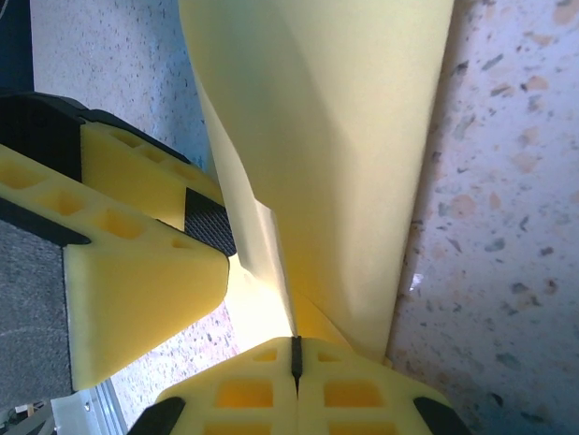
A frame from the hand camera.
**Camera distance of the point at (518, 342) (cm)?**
6.2 cm

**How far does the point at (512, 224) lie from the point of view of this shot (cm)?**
6.1 cm

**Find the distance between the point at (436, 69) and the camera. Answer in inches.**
2.7 in

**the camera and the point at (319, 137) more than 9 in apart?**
no

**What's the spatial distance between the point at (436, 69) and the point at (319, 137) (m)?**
0.033 m

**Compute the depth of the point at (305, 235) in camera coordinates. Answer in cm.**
9.9 cm

